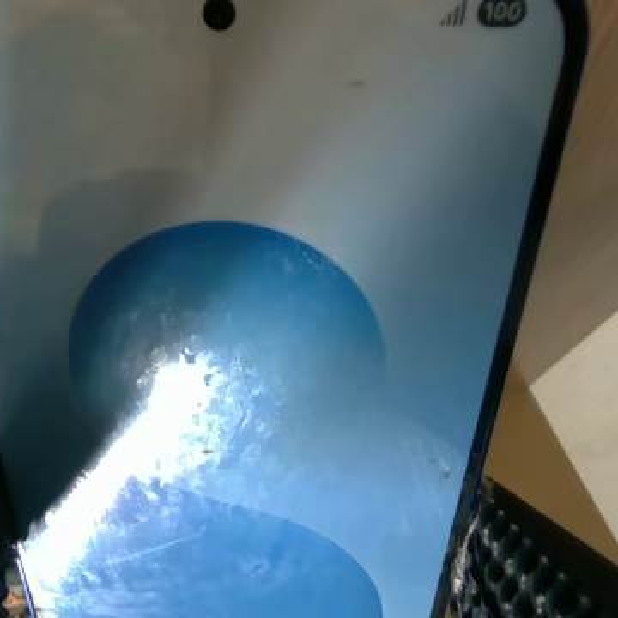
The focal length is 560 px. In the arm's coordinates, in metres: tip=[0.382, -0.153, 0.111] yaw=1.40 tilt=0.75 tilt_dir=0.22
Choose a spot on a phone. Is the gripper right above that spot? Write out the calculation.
Phone: pixel (236, 179)
Going straight down, the gripper lands at: (232, 506)
Offset right in the picture ≈ 0.011 m
Offset up in the picture ≈ 0.047 m
Picture right, in the arm's axes = (cos(yaw), sin(yaw)) = (cos(1.40), sin(1.40)) = (0.170, 0.985)
Picture up, in the arm's axes = (-sin(yaw), cos(yaw)) = (-0.985, 0.170)
Move = offset right × picture right + offset up × picture up = 0.011 × (0.170, 0.985) + 0.047 × (-0.985, 0.170) = (-0.044, 0.019) m
Goal = tip + move = (0.382, -0.153) + (-0.044, 0.019) = (0.338, -0.134) m
Length of the move = √((-0.044)² + 0.019²) = 0.048 m
Lined up (within 0.02 m)? 0.048 ≥ 0.02, so no
